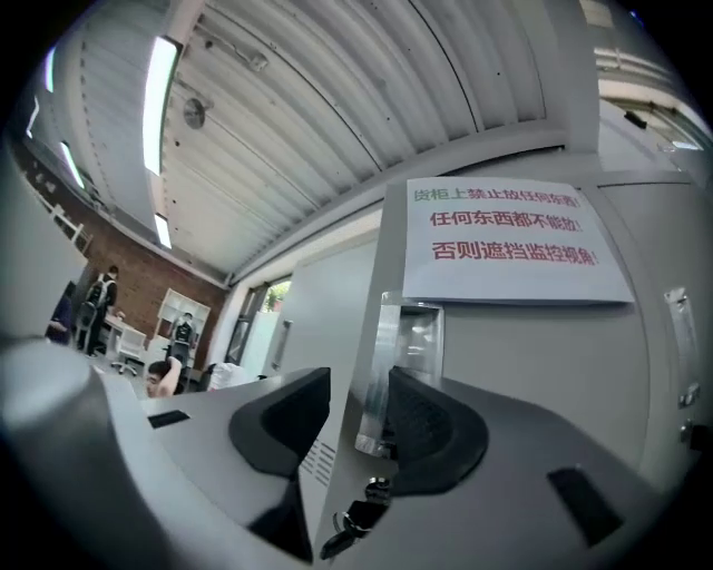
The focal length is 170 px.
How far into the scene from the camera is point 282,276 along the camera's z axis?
98.84 inches

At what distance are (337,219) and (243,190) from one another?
1.123 meters

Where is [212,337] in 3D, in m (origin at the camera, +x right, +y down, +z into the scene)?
(-3.424, 1.181, 3.161)

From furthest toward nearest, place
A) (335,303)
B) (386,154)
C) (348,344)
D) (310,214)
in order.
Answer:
(310,214) → (386,154) → (335,303) → (348,344)

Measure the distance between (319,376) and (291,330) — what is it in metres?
0.269

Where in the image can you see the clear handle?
(407,334)

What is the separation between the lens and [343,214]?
134.1 cm

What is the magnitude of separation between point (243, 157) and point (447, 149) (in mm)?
1610

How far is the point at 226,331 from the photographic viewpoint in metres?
2.926

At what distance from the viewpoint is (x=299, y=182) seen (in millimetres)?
1323

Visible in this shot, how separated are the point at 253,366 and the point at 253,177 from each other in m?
2.310

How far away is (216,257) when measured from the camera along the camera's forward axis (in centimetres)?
304.1

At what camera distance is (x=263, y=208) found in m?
1.671

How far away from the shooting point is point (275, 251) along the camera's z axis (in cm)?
205.6

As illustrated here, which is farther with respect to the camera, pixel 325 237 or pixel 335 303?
pixel 325 237

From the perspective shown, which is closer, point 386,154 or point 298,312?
point 298,312

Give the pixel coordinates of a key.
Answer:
(360, 517)

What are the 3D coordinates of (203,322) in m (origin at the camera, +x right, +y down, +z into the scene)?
(-3.667, 0.821, 3.140)

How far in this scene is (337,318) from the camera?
10.02 inches
